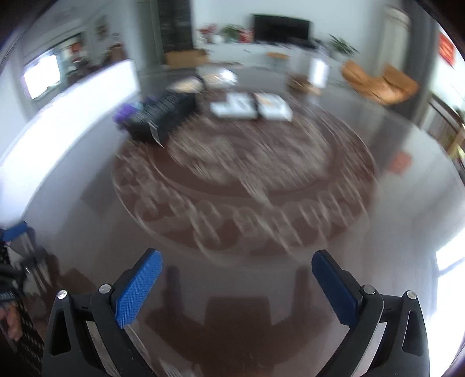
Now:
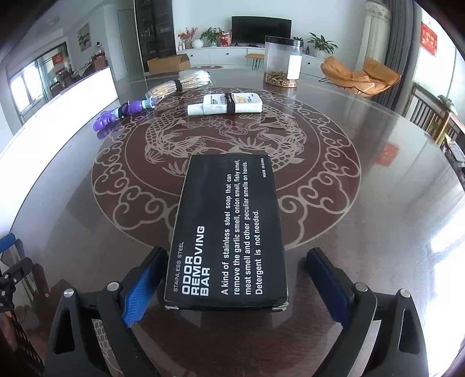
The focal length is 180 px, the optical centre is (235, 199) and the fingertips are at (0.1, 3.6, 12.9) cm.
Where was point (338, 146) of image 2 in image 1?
[354, 153]
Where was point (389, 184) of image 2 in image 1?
[400, 192]
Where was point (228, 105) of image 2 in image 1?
[254, 107]
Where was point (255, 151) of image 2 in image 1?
[279, 155]
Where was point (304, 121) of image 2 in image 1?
[324, 127]
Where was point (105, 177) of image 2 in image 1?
[126, 171]
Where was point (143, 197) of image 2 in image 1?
[167, 194]
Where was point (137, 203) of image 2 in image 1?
[159, 199]
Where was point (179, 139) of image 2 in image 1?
[204, 139]
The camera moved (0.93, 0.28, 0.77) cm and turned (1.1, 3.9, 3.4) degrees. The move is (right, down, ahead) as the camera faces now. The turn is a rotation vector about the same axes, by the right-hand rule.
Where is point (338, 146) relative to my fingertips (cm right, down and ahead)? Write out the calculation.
In image 1: (354, 153)
Lens distortion: too large to triangulate
Estimated depth ≈ 19.8 cm
Right of the camera ≈ 13.4 cm
Down from the camera ≈ -6.8 cm
From the fingertips = (right, down, depth) − fingertips = (13.4, -6.8, 19.8) − (0.1, 3.6, 12.9) = (13.3, -10.4, 6.9) cm
Would closing now pinch that exact spot? no
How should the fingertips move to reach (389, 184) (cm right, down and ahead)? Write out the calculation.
In image 1: (400, 192)
Lens distortion: too large to triangulate
Estimated depth ≈ 16.1 cm
Right of the camera ≈ 19.1 cm
Down from the camera ≈ -1.9 cm
From the fingertips = (right, down, depth) − fingertips = (19.1, -1.9, 16.1) − (0.1, 3.6, 12.9) = (19.0, -5.5, 3.2) cm
Would closing now pinch that exact spot? no
